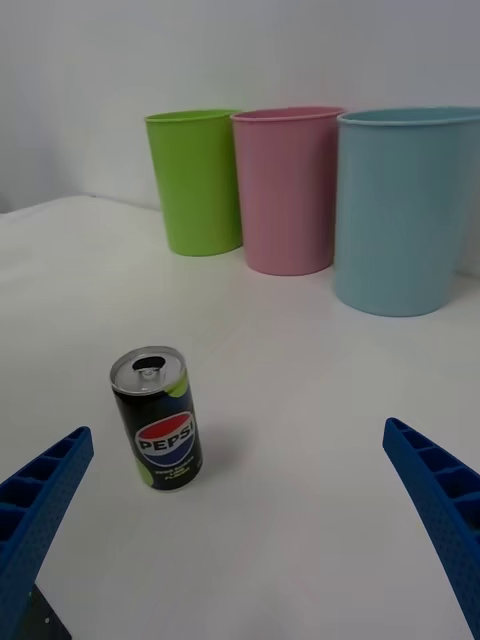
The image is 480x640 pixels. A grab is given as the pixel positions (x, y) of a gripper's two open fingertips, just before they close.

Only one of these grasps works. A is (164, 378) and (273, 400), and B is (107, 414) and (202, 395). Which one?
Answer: B

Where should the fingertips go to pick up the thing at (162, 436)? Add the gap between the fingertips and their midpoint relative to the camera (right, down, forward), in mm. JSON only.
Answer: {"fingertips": [[103, 414], [204, 387]], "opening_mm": 74, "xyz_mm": [-58, 56, 286]}

